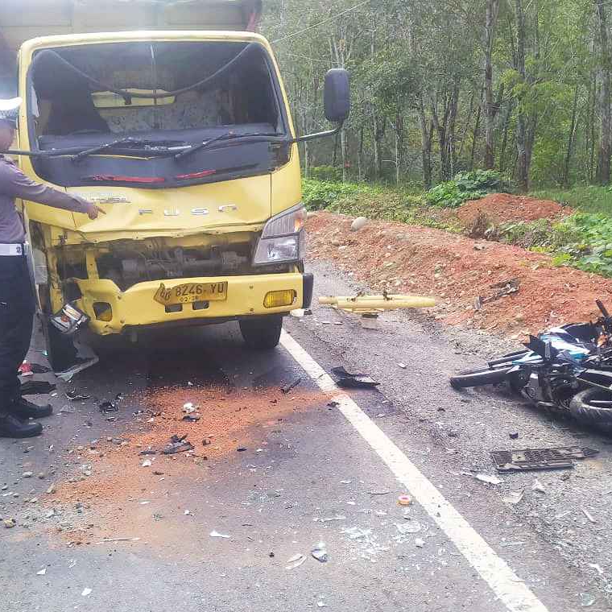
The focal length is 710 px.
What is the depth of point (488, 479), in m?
3.863
